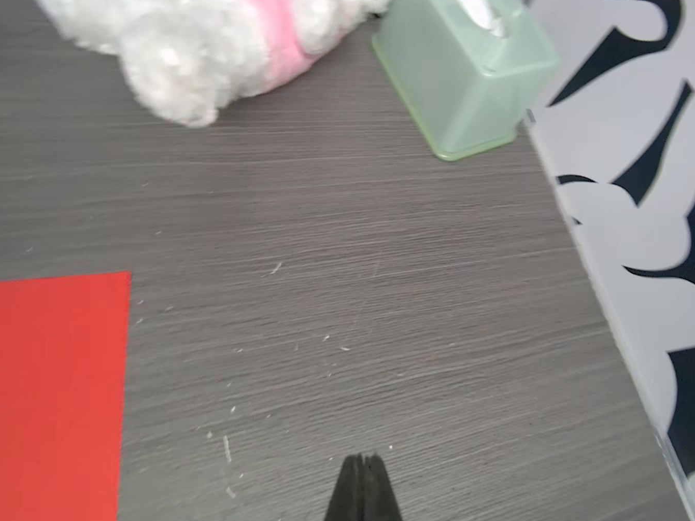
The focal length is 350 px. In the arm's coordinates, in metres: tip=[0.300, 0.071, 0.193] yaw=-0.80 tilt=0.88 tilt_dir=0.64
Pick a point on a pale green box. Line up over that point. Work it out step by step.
Pale green box: pixel (466, 78)
Spot straight below the gripper: (333, 449)
Error right in the image ≈ 0.107 m
Error up in the image ≈ 0.303 m
Image right, in the arm's axes = (cos(yaw), sin(yaw)) = (cos(-0.80), sin(-0.80)) = (0.697, -0.717)
Image up, in the arm's axes = (-sin(yaw), cos(yaw)) = (0.717, 0.697)
Move = error right × image right + error up × image up = 0.107 × (0.697, -0.717) + 0.303 × (0.717, 0.697) = (0.292, 0.134) m
New position = tip + move = (0.300, 0.071) + (0.292, 0.134) = (0.592, 0.205) m
Length of the move = √(0.292² + 0.134²) = 0.321 m
Lined up to begin with (within 0.02 m)? 0.321 ≥ 0.02, so no
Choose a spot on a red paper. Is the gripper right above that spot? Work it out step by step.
Red paper: pixel (6, 354)
Spot straight below the gripper: (333, 449)
Error right in the image ≈ -0.229 m
Error up in the image ≈ 0.055 m
Image right, in the arm's axes = (cos(yaw), sin(yaw)) = (cos(-0.80), sin(-0.80)) = (0.697, -0.717)
Image up, in the arm's axes = (-sin(yaw), cos(yaw)) = (0.717, 0.697)
Move = error right × image right + error up × image up = -0.229 × (0.697, -0.717) + 0.055 × (0.717, 0.697) = (-0.120, 0.203) m
New position = tip + move = (0.300, 0.071) + (-0.120, 0.203) = (0.180, 0.274) m
Length of the move = √((-0.120)² + 0.203²) = 0.236 m
Lined up (within 0.02 m)? 0.236 ≥ 0.02, so no
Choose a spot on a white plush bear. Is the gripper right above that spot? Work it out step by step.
White plush bear: pixel (217, 34)
Spot straight below the gripper: (333, 449)
Error right in the image ≈ -0.101 m
Error up in the image ≈ 0.252 m
Image right, in the arm's axes = (cos(yaw), sin(yaw)) = (cos(-0.80), sin(-0.80)) = (0.697, -0.717)
Image up, in the arm's axes = (-sin(yaw), cos(yaw)) = (0.717, 0.697)
Move = error right × image right + error up × image up = -0.101 × (0.697, -0.717) + 0.252 × (0.717, 0.697) = (0.110, 0.248) m
New position = tip + move = (0.300, 0.071) + (0.110, 0.248) = (0.410, 0.319) m
Length of the move = √(0.110² + 0.248²) = 0.271 m
Lined up (within 0.02 m)? 0.271 ≥ 0.02, so no
